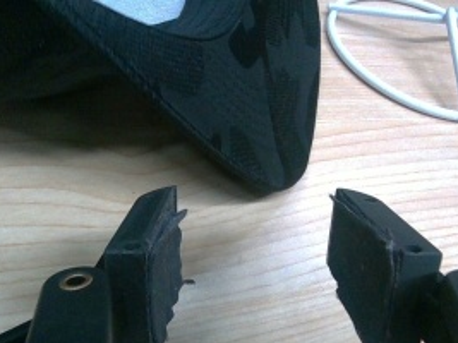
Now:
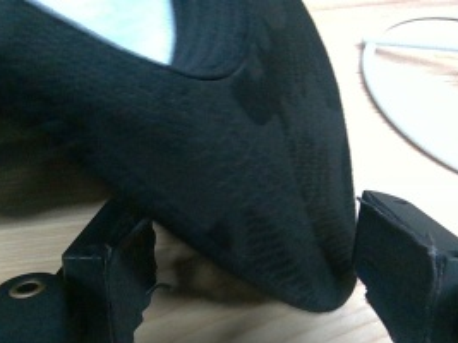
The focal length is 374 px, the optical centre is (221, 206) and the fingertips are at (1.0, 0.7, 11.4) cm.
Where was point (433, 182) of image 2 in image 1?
[375, 107]
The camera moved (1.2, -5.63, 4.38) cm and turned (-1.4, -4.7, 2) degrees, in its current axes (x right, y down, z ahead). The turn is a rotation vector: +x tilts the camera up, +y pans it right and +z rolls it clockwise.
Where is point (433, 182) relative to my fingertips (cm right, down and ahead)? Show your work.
Same point in image 1: (375, 107)
Lens distortion: small
With the camera's turn undone = (375, 107) rotated by (1.4, 4.7, -2) degrees = (410, 87)
Parallax in y = 87 - 182 = -95 px
Pixels from centre = 87 - 206 = -119 px
Depth = (focal length * move down - pixels from centre * move ahead) / parallax = (374 * (-5.63) - (-119) * 4.38) / (-95) = (-2105.62 - (-521.22)) / (-95) = -1584.4 / (-95) = 16.7 cm
Right of the camera = (x - centre x) * depth / focal length = (433 - 221) * 16.7 / 374 = 9.5 cm
Down from the camera = (y - centre y) * depth / focal length = (182 - 206) * 16.7 / 374 = -1.1 cm
From the fingertips = (right, down, depth) - fingertips = (9.5, -1.1, 16.7) - (1.0, 0.7, 11.4) = (8.5, -1.8, 5.3) cm
Between the fingers? no
